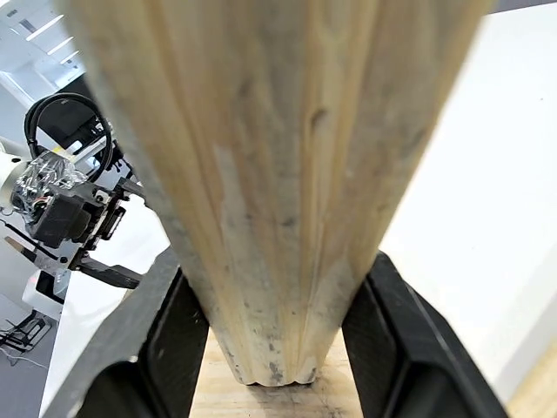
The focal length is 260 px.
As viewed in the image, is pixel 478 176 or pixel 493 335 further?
pixel 478 176

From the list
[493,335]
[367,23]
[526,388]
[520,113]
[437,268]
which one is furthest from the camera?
[520,113]

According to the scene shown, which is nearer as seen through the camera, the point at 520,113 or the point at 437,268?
the point at 437,268

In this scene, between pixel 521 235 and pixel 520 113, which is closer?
pixel 521 235

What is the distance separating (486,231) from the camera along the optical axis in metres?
0.158

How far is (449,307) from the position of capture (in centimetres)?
14.2

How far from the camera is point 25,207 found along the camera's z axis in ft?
0.773

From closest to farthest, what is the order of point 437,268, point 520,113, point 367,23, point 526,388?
point 367,23 < point 526,388 < point 437,268 < point 520,113

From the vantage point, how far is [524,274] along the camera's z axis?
0.134 m

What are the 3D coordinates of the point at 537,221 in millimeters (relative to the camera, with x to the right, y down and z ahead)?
(146, -2, 147)

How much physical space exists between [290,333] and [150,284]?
0.130 ft

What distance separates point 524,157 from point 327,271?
0.201 metres

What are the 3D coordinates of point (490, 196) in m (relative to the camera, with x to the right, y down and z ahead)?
(0.138, -0.019, 0.170)

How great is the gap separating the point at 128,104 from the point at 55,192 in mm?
253

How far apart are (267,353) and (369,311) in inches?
1.58

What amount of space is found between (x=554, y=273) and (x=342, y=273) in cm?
13.9

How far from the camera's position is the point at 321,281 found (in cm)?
6.2

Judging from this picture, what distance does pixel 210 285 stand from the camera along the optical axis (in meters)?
0.063

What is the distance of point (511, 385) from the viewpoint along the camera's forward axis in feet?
0.363

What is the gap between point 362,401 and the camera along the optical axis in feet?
0.217

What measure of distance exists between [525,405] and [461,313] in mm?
51

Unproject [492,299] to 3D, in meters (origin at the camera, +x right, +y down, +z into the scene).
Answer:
(0.110, 0.038, 0.135)

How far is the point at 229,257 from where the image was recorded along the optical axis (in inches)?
2.23
